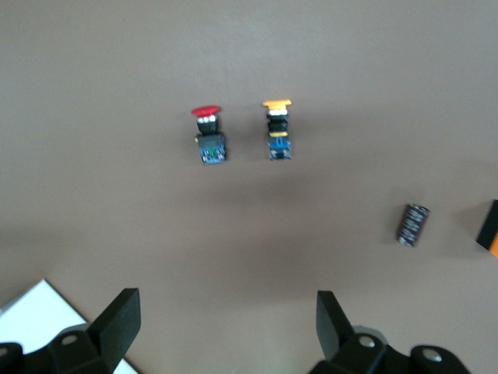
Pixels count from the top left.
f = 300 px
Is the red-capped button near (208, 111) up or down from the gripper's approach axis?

up

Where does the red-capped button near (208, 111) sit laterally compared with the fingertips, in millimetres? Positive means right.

-45

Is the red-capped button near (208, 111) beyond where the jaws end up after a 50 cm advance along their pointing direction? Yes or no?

no

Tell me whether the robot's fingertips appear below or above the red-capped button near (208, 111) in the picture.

below

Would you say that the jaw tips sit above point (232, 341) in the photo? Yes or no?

yes

